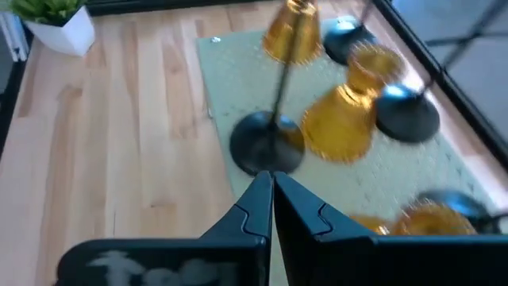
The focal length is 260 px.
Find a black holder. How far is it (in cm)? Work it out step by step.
Location: (406, 112)
Edge pixels: (395, 139), (417, 93)
Size in pixels = sqrt((417 - 395)**2 + (139 - 93)**2) = 51 px
Physical size ~ 5.0 cm
Distance from the camera = focal length * physical size / size in pixels = 260 * 5.0 / 51 = 25.5 cm
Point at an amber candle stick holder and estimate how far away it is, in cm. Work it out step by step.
Location: (339, 117)
Edge pixels: (324, 158), (374, 44)
Size in pixels = sqrt((374 - 324)**2 + (158 - 44)**2) = 124 px
Physical size ~ 10.0 cm
Distance from the camera = focal length * physical size / size in pixels = 260 * 10.0 / 124 = 21.0 cm
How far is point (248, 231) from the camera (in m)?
0.06
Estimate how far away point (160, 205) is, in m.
0.34
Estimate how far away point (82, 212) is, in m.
0.33
